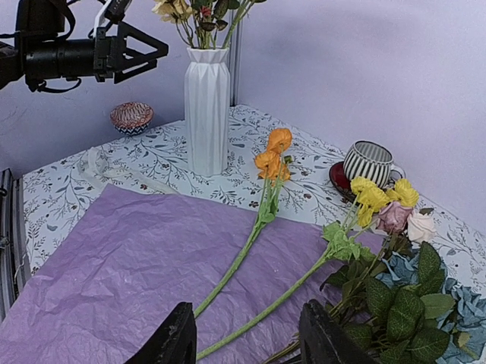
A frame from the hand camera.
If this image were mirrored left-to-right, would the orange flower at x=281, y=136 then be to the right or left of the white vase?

Left

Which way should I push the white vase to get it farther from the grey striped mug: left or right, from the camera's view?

Left

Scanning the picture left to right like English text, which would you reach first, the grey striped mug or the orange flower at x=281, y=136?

The orange flower

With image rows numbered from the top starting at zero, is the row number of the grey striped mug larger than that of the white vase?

Yes

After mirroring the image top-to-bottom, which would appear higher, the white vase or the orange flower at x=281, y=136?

The orange flower

